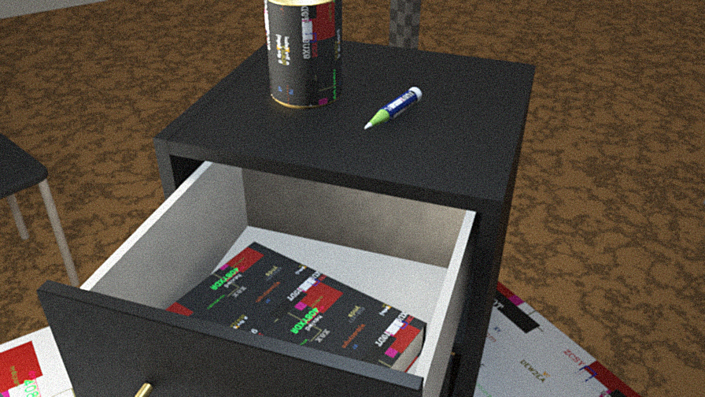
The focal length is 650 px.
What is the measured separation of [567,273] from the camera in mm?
2291

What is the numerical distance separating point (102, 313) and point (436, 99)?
0.383 meters

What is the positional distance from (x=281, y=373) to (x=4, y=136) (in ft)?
6.854

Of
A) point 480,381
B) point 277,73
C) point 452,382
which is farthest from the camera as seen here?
point 480,381

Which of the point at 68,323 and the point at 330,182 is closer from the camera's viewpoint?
the point at 68,323

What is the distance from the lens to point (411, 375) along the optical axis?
39.1 centimetres

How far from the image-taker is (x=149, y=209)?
2.599m

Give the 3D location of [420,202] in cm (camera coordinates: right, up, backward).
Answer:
(7.0, -0.4, -66.1)

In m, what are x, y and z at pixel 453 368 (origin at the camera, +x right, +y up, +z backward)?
(0.108, -0.181, -0.691)

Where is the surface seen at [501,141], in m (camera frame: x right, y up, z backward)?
(0.136, 0.052, -0.591)

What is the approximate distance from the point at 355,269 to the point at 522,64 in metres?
0.300

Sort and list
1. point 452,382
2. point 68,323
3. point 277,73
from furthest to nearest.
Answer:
1. point 452,382
2. point 277,73
3. point 68,323

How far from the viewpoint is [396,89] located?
2.235ft

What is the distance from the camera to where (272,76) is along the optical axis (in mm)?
639

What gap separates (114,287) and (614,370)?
177.1 centimetres

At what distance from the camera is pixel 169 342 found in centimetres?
43.5

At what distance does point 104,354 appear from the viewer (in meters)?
0.470

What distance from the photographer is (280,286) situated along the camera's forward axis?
621 mm

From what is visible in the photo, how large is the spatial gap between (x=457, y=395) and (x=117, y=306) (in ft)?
1.196

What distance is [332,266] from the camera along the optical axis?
69.9 centimetres

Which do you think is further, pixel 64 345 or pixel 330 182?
pixel 330 182

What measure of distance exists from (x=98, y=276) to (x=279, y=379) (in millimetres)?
184

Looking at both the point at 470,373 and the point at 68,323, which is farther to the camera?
the point at 470,373
